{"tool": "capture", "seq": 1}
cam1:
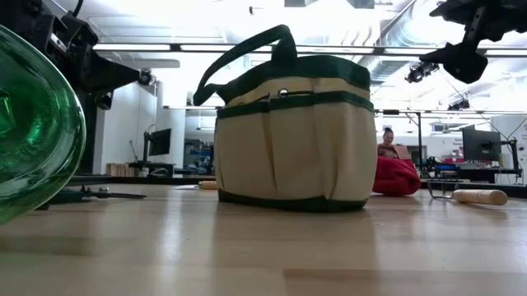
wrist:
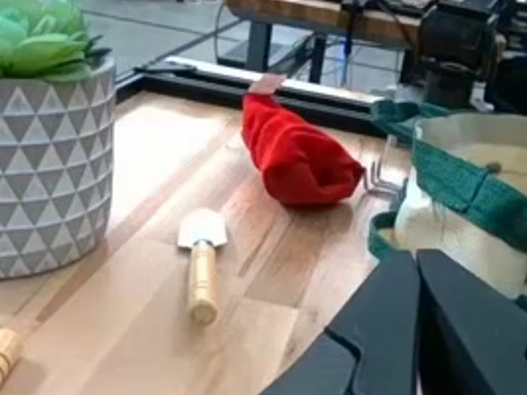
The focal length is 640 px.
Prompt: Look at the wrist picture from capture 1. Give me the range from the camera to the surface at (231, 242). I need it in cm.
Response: 48.2 centimetres.

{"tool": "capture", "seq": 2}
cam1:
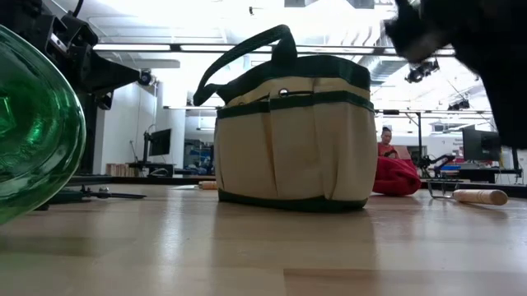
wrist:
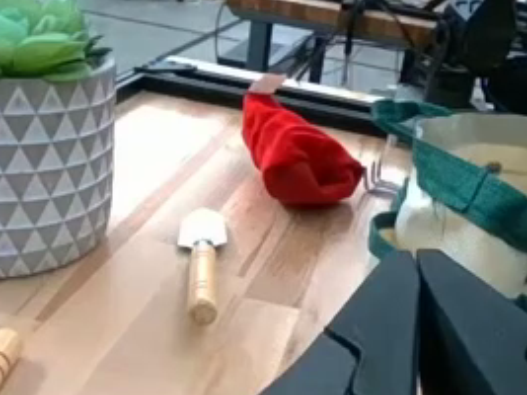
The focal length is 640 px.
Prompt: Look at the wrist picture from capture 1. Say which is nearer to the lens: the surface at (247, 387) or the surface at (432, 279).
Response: The surface at (432, 279).

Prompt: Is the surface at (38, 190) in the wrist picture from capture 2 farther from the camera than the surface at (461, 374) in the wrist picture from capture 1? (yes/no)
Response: Yes.

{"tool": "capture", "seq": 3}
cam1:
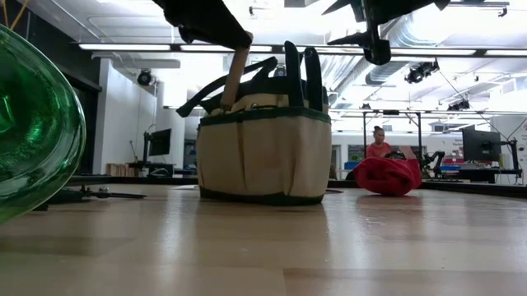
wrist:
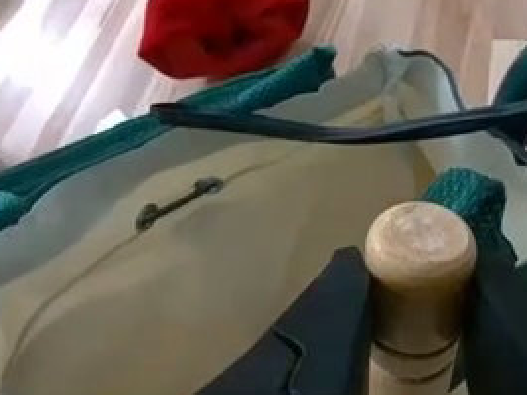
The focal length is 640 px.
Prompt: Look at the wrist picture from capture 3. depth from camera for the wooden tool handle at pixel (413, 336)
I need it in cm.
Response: 9.9 centimetres.

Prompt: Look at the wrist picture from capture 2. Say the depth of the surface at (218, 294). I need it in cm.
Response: 41.7 centimetres.

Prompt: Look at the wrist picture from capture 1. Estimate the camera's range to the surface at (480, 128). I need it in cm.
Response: 29.5 centimetres.

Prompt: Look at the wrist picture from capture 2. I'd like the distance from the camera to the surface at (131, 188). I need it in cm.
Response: 54.9 centimetres.

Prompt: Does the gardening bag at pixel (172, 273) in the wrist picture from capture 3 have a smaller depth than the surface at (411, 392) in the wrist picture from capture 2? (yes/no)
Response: No.

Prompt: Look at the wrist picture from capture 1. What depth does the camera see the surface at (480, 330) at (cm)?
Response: 7.3 centimetres.

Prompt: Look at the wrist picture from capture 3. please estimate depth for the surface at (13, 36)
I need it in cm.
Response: 52.0 centimetres.

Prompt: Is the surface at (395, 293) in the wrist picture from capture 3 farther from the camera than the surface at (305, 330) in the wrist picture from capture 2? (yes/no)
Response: No.

